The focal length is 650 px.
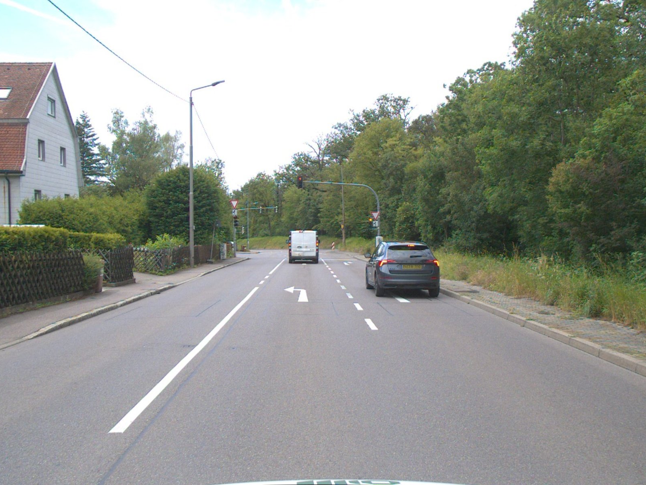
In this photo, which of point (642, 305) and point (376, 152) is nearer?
point (642, 305)

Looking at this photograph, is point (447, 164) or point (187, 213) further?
point (447, 164)

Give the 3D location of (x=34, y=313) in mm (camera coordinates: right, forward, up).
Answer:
(-5959, 13401, -1403)

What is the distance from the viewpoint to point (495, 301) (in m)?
15.5

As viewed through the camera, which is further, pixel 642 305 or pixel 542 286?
pixel 542 286

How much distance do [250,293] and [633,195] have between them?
1398 centimetres

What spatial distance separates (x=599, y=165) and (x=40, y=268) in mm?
17790

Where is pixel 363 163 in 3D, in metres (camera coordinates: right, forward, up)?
(4.29, 69.29, 8.05)

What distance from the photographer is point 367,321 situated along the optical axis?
12.5m

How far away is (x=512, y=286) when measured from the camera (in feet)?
58.0

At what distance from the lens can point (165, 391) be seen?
668 centimetres

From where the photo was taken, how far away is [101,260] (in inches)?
722

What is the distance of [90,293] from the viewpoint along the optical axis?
1787 centimetres

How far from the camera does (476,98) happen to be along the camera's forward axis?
37.4 metres

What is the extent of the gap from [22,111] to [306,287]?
26.3 metres

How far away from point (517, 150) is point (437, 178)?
20.3 meters

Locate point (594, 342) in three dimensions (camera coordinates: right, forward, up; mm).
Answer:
(3822, 9245, -1334)

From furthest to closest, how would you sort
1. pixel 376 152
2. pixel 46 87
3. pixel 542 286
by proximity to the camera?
pixel 376 152 → pixel 46 87 → pixel 542 286

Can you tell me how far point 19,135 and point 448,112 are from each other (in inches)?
1181

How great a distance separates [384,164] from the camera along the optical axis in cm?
6196

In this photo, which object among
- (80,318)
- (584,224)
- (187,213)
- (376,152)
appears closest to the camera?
(80,318)

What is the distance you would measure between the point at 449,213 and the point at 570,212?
28.4 meters

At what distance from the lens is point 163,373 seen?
7.63 m
